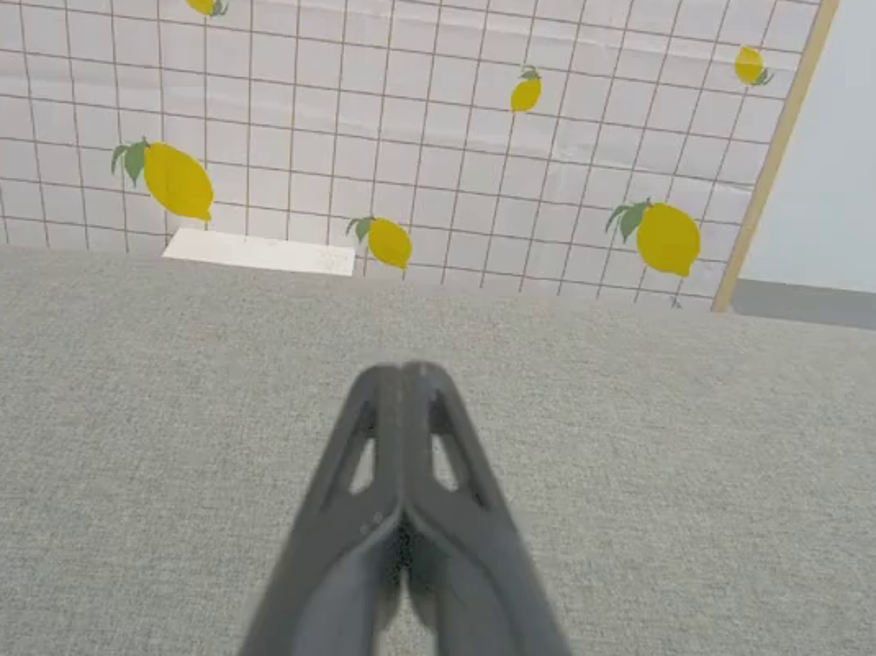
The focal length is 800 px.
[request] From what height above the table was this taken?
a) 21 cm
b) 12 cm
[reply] a
